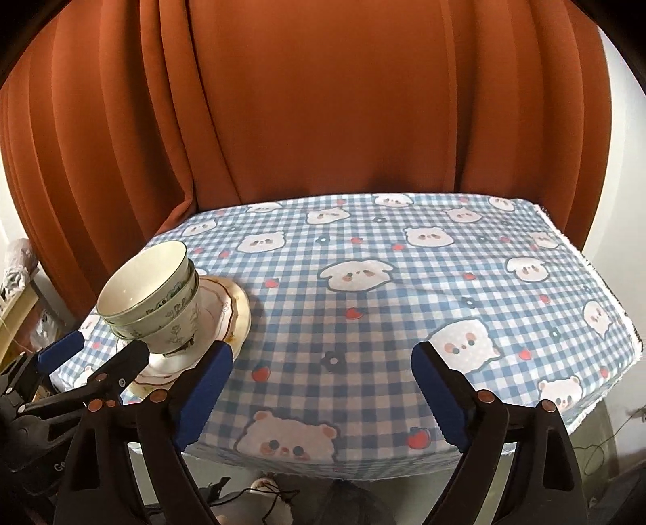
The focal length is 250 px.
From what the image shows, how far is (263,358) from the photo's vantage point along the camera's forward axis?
285 millimetres

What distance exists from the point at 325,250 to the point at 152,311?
321mm

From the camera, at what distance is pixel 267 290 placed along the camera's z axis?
38.1 cm

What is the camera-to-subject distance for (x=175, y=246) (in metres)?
0.254

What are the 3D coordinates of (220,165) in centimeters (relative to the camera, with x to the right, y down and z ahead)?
(-26.6, -29.5, 57.4)

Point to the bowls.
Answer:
(149, 291)

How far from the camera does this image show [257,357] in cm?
28.6

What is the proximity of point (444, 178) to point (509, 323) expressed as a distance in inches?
17.87

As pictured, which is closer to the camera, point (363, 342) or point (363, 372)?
point (363, 372)

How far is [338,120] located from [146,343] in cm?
57.8

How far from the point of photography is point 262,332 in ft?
1.041

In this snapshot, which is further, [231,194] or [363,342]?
[231,194]

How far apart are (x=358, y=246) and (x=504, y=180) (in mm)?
550

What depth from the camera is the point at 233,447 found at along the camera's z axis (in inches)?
7.82

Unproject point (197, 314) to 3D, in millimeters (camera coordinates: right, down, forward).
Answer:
(-136, 41, 249)

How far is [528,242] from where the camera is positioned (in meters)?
0.423

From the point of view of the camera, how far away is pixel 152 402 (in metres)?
0.065

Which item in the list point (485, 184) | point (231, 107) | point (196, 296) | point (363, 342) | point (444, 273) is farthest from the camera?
point (485, 184)
